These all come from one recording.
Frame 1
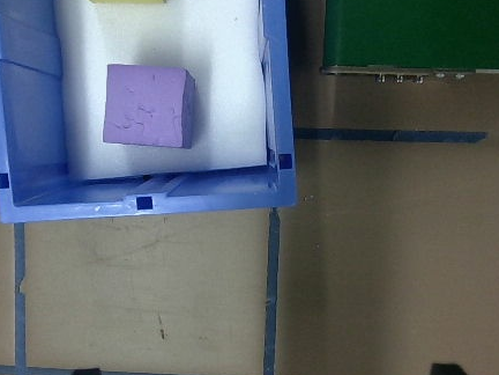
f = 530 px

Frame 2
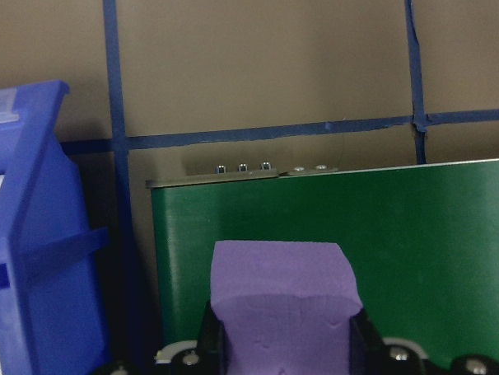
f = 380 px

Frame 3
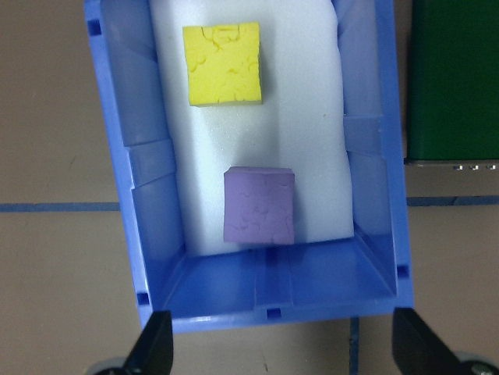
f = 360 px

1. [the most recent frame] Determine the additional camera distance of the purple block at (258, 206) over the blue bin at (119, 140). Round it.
0.05 meters
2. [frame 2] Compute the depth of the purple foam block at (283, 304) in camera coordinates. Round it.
0.13 meters
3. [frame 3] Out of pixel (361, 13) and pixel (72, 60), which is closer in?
Pixel (361, 13)
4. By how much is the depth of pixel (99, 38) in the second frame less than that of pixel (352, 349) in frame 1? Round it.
0.21 meters
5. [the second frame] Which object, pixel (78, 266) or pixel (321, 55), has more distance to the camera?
Pixel (321, 55)
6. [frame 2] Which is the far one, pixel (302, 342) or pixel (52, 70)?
Pixel (52, 70)
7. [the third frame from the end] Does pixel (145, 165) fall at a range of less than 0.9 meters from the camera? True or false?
True
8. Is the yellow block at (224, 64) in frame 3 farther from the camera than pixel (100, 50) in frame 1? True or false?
False
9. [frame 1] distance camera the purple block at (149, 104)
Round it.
0.39 meters
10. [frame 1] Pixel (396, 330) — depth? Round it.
0.50 meters
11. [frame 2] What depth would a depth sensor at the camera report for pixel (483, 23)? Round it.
0.31 meters
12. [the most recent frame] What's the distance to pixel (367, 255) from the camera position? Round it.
0.32 meters
